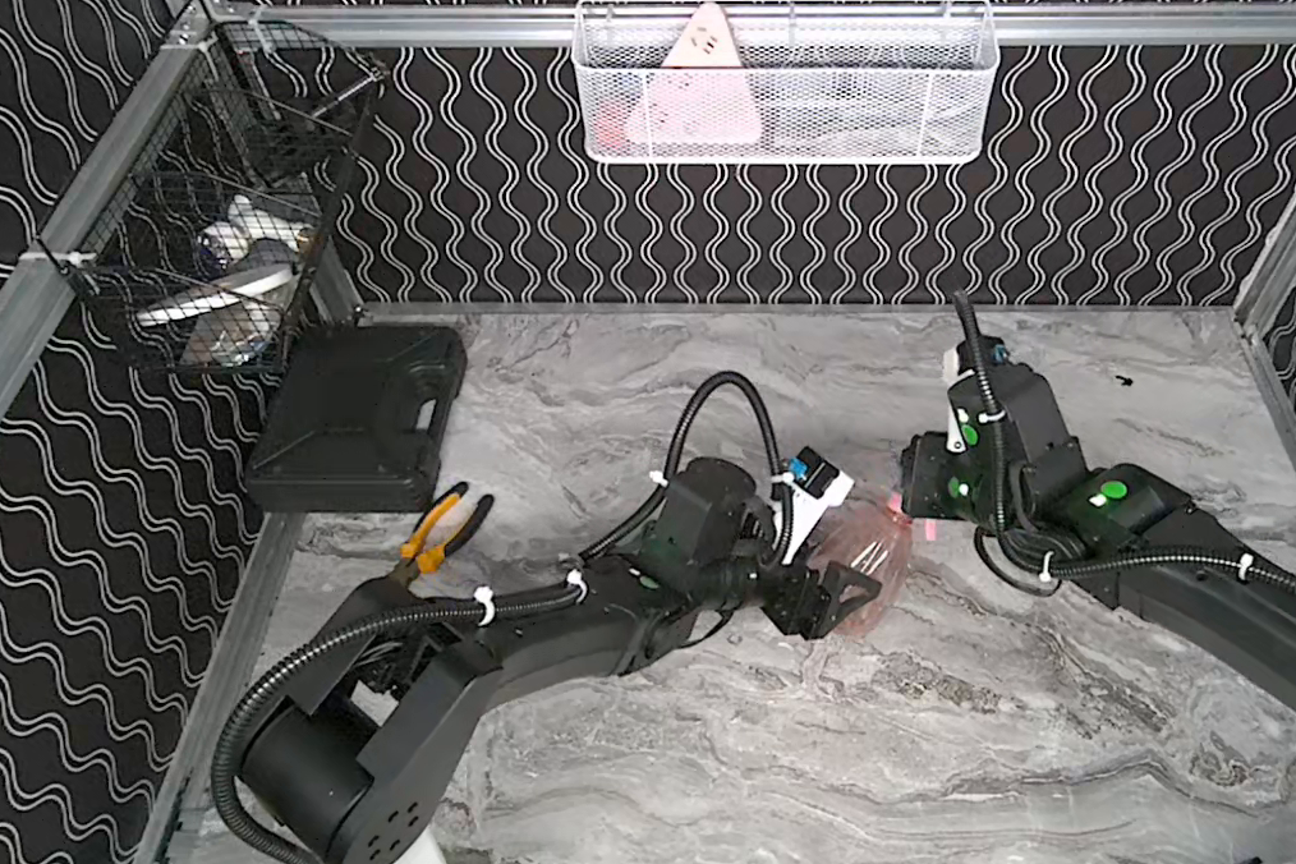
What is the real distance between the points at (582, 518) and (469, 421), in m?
0.198
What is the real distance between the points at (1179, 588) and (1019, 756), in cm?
40.2
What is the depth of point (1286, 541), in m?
1.021
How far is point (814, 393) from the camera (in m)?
1.142
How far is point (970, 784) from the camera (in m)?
0.859
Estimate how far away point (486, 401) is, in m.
1.141
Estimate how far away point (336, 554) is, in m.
1.006
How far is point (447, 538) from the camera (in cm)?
100.6
